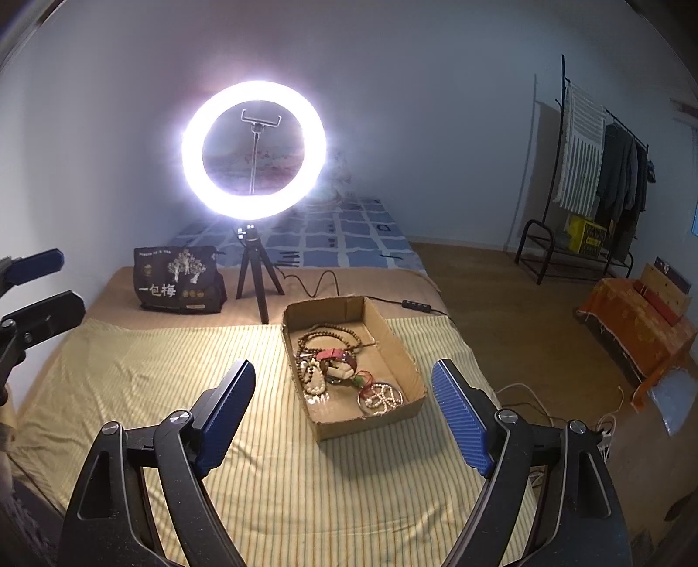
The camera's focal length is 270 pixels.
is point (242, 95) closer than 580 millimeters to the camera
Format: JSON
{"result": true}
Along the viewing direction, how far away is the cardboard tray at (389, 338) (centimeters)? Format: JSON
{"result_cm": 45.1}
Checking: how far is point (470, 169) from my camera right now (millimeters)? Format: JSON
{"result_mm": 1604}
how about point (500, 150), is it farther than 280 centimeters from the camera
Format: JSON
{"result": false}
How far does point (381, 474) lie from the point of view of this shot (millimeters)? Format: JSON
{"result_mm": 288}
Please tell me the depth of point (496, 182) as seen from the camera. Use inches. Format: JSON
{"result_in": 64.7}
